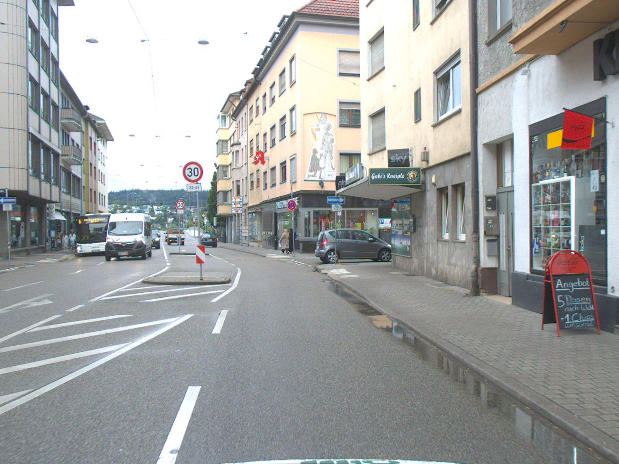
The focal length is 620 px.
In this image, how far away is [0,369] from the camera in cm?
700

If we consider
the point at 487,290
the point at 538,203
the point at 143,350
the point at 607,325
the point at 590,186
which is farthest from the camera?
the point at 487,290

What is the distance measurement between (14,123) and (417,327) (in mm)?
30146

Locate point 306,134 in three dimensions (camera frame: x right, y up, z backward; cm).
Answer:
(-19, 590, -3977)

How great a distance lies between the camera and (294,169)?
137 feet

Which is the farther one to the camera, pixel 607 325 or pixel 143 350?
pixel 607 325

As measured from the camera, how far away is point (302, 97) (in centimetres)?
3964

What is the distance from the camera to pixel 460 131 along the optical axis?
15.3m

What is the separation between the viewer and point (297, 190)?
4075 centimetres

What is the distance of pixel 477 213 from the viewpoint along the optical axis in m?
13.9

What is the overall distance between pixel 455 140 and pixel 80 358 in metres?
11.0

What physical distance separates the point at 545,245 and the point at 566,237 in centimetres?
71

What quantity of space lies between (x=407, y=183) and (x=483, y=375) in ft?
40.3

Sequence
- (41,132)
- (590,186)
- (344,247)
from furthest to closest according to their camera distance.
(41,132), (344,247), (590,186)

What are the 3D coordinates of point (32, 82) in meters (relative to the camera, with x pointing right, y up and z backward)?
(-16.29, 8.35, -36.90)

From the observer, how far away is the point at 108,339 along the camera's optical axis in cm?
895

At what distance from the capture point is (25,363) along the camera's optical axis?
728 centimetres

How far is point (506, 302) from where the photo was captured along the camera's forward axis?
12.3 m

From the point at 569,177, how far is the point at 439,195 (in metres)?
7.66

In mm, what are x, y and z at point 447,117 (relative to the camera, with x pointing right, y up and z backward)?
(3737, 2968, -16924)

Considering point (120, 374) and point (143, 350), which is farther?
point (143, 350)

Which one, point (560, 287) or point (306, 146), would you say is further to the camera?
point (306, 146)

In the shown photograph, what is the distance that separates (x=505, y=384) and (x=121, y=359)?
448 cm
